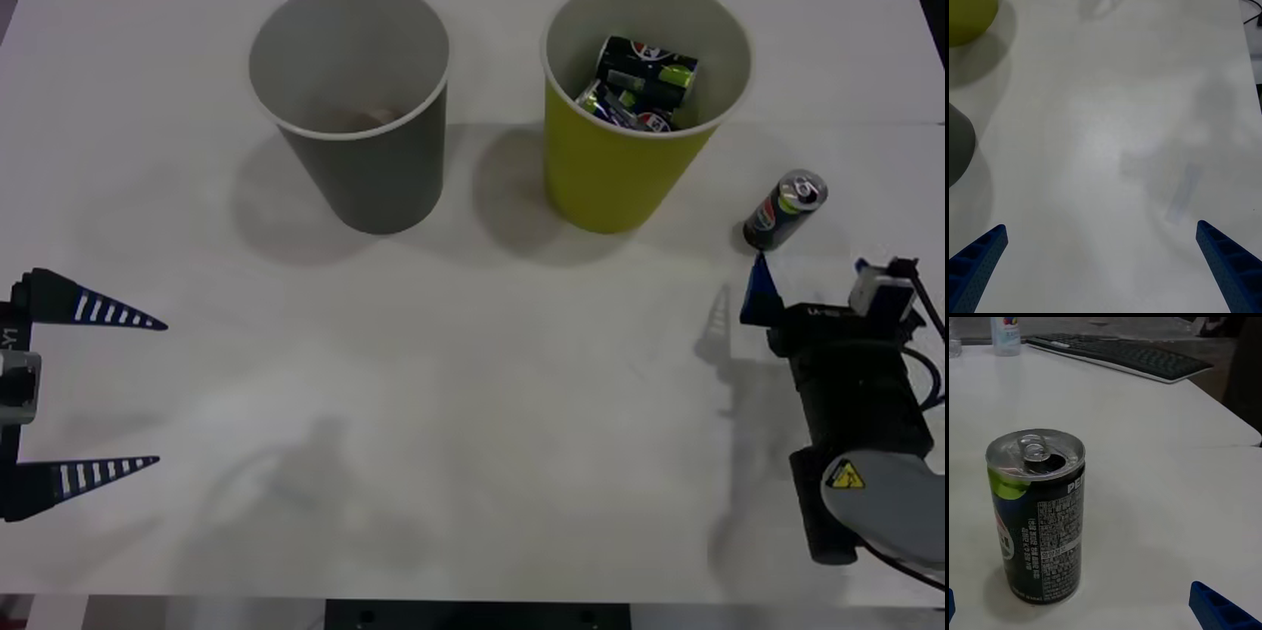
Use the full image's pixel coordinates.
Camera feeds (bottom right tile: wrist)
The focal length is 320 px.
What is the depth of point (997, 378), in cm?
58.9
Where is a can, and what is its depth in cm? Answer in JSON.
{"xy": [1037, 518], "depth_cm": 16.4}
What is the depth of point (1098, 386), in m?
0.557
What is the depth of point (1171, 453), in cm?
37.4
